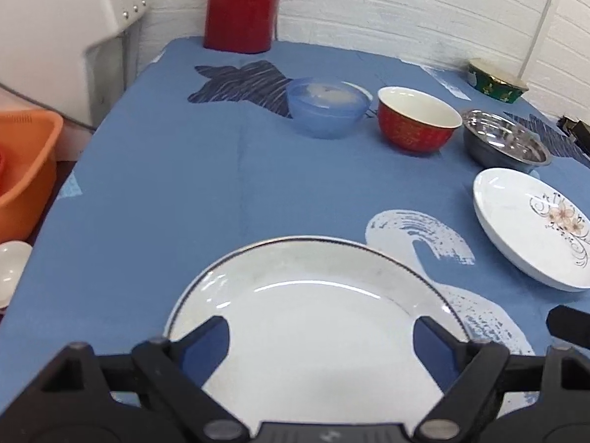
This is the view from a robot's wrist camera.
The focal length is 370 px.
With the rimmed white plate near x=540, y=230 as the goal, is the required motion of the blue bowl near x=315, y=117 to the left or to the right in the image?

right

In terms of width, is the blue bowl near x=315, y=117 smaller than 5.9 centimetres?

no

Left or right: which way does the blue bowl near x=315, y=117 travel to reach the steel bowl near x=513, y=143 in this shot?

right

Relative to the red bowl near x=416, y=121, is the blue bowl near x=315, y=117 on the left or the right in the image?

left

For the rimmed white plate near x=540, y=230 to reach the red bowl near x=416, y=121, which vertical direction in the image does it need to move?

up

